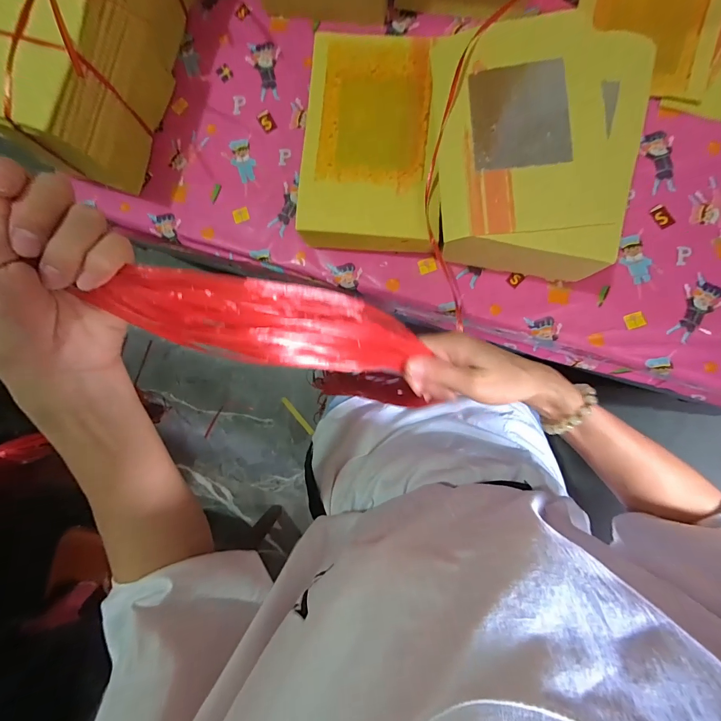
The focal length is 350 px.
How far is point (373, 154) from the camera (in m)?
0.389
